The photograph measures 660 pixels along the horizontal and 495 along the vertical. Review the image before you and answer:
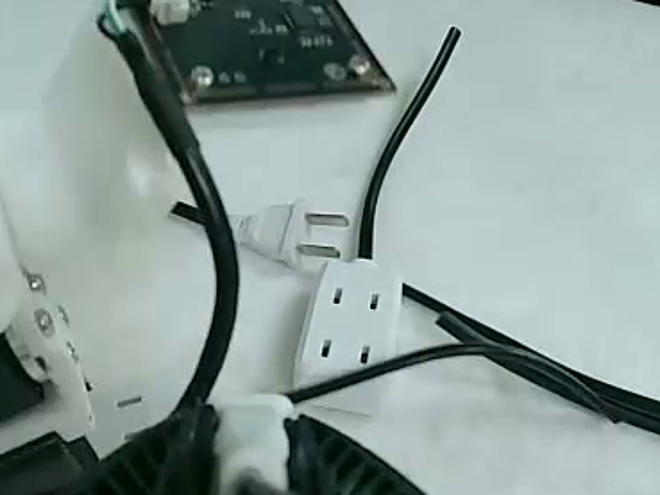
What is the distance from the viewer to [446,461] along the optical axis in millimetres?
241

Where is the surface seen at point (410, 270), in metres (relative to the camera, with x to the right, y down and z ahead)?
(0.029, 0.008, 0.288)

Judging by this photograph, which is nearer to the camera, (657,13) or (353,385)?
(353,385)

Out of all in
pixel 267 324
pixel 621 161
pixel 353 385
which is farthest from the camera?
pixel 621 161

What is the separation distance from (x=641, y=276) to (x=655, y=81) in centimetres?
10.9

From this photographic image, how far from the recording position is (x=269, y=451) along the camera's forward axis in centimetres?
11.6

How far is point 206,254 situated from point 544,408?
0.127 meters

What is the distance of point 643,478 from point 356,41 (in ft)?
0.721

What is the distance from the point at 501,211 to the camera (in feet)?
1.010

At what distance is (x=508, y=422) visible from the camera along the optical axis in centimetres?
25.0

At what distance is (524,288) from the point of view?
0.933 feet

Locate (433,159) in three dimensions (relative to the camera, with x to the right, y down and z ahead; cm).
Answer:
(4.1, -3.4, 32.5)

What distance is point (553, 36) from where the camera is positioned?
37.7 cm

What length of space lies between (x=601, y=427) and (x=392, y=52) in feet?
0.631

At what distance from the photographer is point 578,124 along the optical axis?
1.115ft

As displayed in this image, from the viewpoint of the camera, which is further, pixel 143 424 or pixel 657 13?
pixel 657 13

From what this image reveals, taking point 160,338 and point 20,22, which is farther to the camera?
point 20,22

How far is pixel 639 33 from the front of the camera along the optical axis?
1.243ft

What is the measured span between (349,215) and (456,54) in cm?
10.8

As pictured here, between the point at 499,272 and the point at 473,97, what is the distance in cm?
9.4

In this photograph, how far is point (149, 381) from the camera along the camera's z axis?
25.4cm

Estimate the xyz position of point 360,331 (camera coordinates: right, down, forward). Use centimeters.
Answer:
(0.9, 2.6, 24.5)

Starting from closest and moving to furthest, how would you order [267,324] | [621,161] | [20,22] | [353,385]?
[353,385], [267,324], [621,161], [20,22]
